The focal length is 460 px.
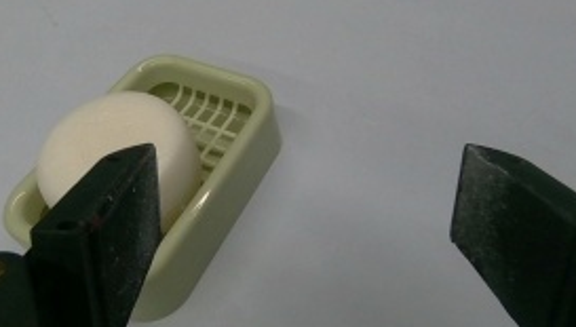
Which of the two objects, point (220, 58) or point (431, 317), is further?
point (220, 58)

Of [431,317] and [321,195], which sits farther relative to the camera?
[321,195]

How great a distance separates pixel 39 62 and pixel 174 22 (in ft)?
0.315

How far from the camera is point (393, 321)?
0.187 m

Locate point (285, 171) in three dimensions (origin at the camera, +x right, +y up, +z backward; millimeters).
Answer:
(-1, -4, -234)

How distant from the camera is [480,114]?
249 millimetres

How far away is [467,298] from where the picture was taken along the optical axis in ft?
0.626

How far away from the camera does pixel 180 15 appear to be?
32.4 centimetres

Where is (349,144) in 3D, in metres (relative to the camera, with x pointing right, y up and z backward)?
(0.032, 0.010, -0.242)

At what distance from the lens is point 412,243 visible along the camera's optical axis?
0.207 metres

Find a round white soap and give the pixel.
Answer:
[108, 144]

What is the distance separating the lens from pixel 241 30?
30.9 centimetres

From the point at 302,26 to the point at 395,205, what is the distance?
0.147 m

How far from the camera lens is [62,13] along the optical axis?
33.8 cm

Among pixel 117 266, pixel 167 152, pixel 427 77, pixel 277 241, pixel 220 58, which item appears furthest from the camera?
pixel 220 58

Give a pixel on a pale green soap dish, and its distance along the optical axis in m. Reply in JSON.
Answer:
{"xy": [250, 131], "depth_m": 0.210}

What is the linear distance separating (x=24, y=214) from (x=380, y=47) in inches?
8.56

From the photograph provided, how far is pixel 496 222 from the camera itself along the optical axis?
3.55 inches

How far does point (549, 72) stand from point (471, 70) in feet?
0.139
